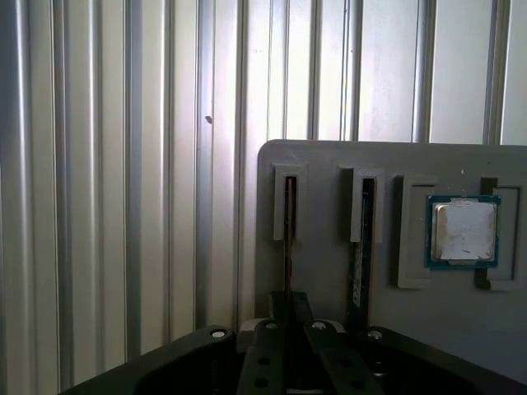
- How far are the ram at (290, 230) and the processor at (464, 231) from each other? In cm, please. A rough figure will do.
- I get 9 centimeters.
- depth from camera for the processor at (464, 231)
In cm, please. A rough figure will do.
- Close to 16 centimeters.
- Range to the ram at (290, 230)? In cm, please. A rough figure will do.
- Its depth is about 16 centimeters.
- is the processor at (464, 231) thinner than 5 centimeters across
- Yes
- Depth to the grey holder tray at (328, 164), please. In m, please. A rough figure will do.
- About 0.17 meters.
